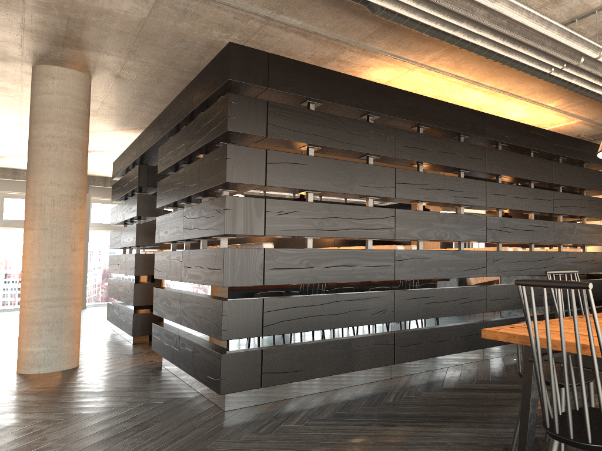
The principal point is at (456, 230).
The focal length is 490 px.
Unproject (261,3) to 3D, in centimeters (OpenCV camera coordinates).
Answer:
(-152, -177, 381)

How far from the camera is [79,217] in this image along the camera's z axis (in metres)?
5.14

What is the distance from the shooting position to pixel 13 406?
12.2 feet

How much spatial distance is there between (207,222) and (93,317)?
7.69 meters

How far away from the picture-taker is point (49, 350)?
16.0 feet

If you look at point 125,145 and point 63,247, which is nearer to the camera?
point 63,247

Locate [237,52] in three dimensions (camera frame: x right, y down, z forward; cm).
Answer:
(-166, -135, 370)

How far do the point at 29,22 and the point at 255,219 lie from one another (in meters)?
2.65

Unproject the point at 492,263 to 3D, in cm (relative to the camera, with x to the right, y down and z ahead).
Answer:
(40, 37, 544)

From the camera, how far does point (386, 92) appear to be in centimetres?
459

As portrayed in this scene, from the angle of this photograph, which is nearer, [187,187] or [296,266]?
[296,266]

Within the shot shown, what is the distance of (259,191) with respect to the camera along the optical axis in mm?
9651

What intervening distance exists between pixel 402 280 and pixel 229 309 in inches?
62.9

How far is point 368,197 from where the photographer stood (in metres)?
4.50

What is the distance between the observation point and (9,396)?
4.01 metres

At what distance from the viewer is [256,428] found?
10.5ft

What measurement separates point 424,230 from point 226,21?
2487mm

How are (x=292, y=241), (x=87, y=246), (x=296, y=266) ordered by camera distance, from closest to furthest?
(x=296, y=266), (x=292, y=241), (x=87, y=246)

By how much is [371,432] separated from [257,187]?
2.08 m

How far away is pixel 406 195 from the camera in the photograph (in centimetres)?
469

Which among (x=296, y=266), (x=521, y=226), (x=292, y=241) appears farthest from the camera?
(x=292, y=241)

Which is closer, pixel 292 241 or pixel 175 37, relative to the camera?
pixel 175 37

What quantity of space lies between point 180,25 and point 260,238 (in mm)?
5819
